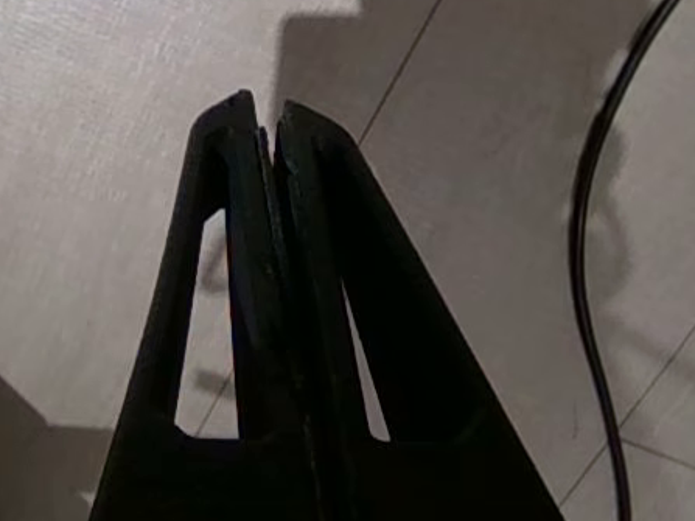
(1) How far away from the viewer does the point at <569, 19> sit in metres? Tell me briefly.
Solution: Depth: 0.449 m.
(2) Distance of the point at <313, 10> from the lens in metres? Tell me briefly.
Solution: Somewhere near 0.430 m.
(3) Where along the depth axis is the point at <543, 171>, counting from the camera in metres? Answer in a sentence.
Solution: It's about 0.484 m away.
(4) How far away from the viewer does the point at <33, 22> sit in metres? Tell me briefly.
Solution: Roughly 0.414 m from the viewpoint.
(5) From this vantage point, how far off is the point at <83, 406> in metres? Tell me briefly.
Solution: 0.513 m from the camera.
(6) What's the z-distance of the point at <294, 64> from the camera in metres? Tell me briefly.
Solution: 0.441 m or so.
